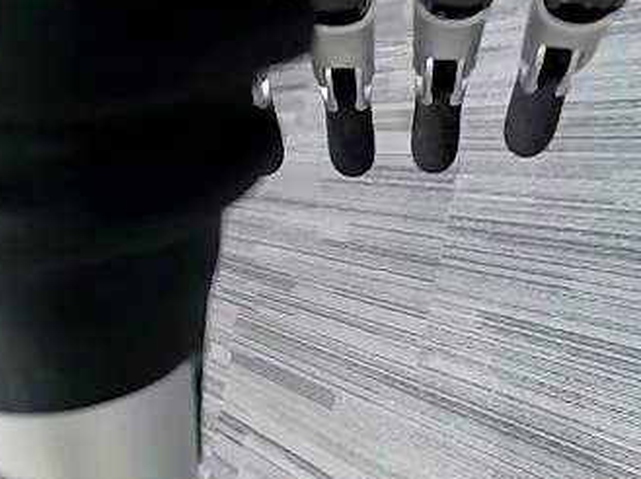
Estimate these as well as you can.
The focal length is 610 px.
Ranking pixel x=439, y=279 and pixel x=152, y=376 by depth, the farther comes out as pixel x=439, y=279.
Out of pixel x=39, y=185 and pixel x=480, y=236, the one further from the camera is pixel x=480, y=236.
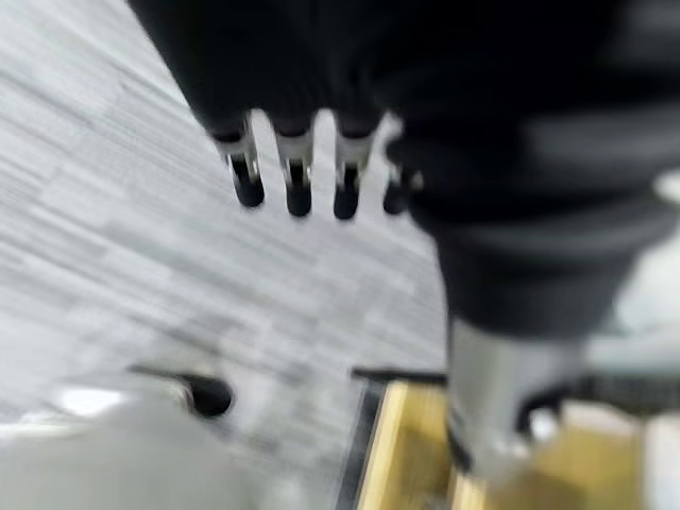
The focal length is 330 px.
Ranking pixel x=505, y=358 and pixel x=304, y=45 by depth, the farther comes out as pixel x=505, y=358.
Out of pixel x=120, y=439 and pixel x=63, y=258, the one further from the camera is pixel x=63, y=258.
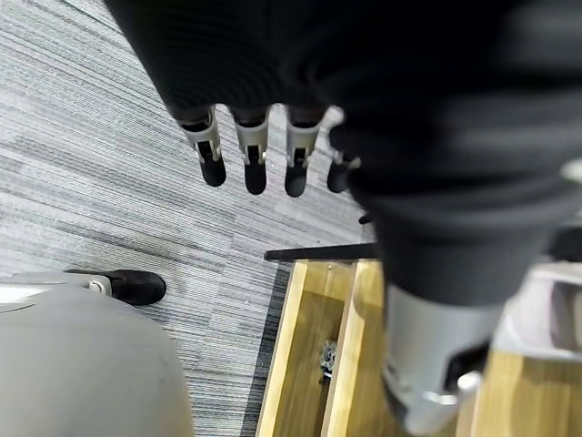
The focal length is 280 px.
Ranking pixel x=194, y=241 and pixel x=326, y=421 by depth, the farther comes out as pixel x=194, y=241.
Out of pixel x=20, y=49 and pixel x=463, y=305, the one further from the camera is pixel x=20, y=49.
